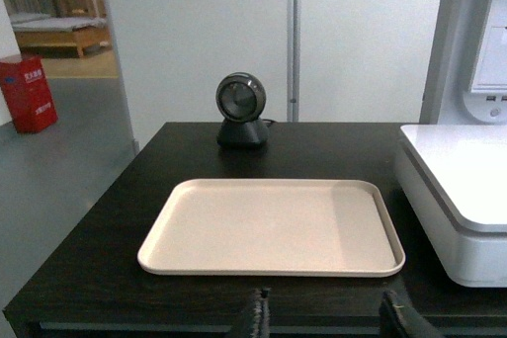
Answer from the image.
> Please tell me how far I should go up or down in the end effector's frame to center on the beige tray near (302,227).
Down 20.7cm.
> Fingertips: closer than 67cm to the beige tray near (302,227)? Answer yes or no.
Yes.
